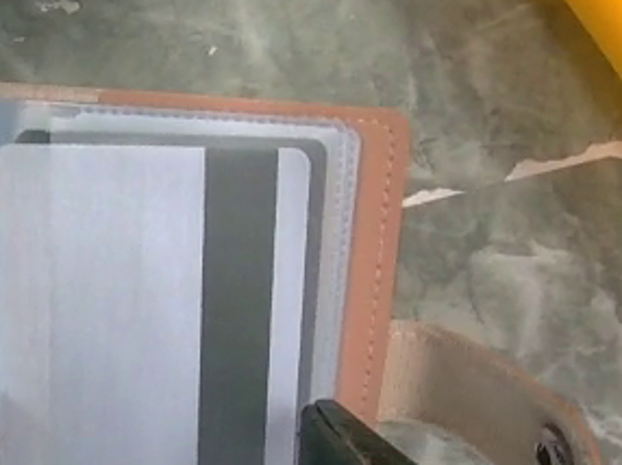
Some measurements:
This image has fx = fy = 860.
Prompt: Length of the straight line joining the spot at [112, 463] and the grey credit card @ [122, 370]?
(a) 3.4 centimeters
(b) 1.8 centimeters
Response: b

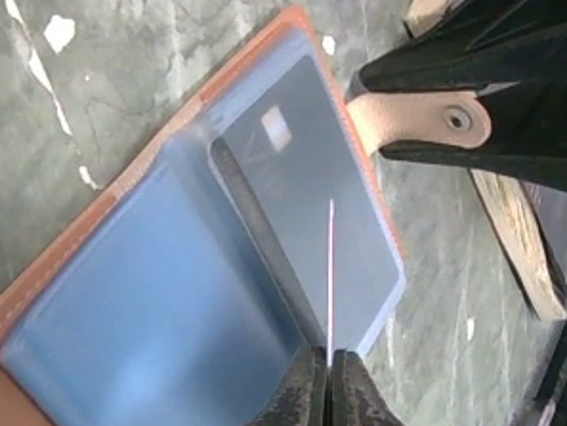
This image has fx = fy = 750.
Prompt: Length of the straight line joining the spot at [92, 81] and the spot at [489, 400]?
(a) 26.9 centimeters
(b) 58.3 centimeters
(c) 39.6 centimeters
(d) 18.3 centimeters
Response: a

